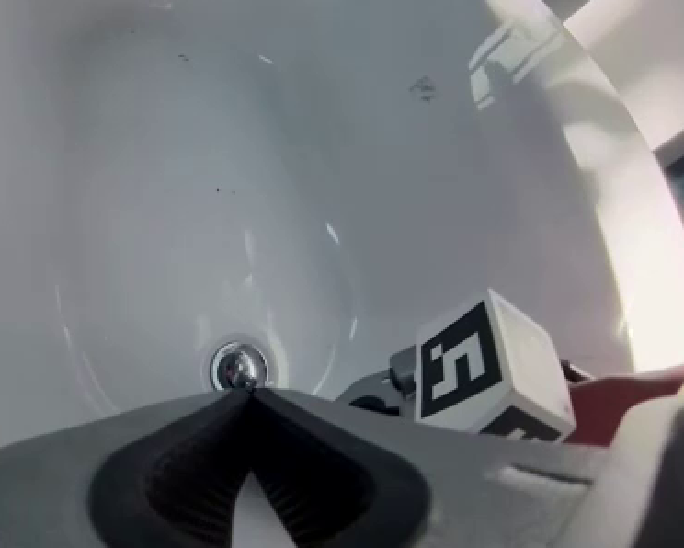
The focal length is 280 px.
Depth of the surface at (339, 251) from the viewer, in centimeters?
The surface at (339, 251) sits 41.4cm from the camera.
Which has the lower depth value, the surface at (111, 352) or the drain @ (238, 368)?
Checking the surface at (111, 352) against the drain @ (238, 368), the one with less depth is the surface at (111, 352).
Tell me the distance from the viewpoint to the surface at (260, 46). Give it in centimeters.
The distance from the camera to the surface at (260, 46) is 46.7cm.
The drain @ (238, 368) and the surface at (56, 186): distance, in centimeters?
From the drain @ (238, 368) to the surface at (56, 186) it is 30.0cm.
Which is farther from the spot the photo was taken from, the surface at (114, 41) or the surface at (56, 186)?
Of the pair the surface at (114, 41) and the surface at (56, 186), the one farther out is the surface at (114, 41).
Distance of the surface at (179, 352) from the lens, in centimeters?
In camera coordinates, the surface at (179, 352) has a depth of 24.7cm.
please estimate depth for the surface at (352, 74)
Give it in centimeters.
In camera coordinates, the surface at (352, 74) has a depth of 42.2cm.
